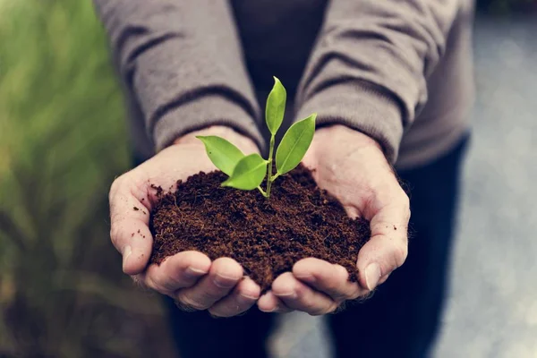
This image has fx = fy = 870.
Roughly how long would you say the green seedling at column 255, row 162 is?
A) 78 millimetres
B) 52 millimetres
Answer: A
How far away does the green seedling at column 255, row 162 sit from the point where this was shot?
A) 134 millimetres
B) 563 millimetres
C) 275 millimetres
Answer: B
